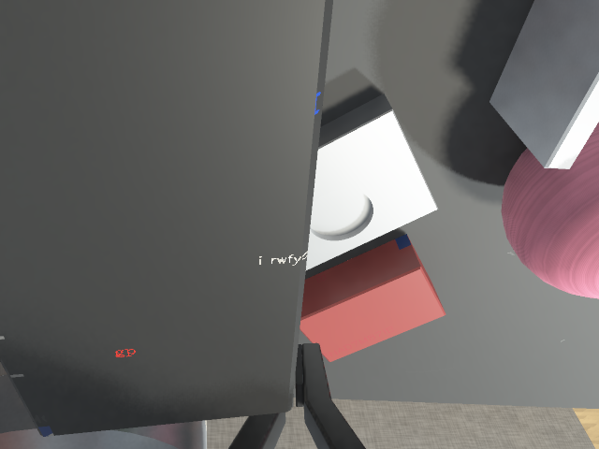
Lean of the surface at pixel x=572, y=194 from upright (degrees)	25
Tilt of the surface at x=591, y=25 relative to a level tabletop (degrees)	90
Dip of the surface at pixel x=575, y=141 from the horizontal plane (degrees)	0
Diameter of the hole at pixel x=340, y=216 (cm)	3
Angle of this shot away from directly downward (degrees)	43
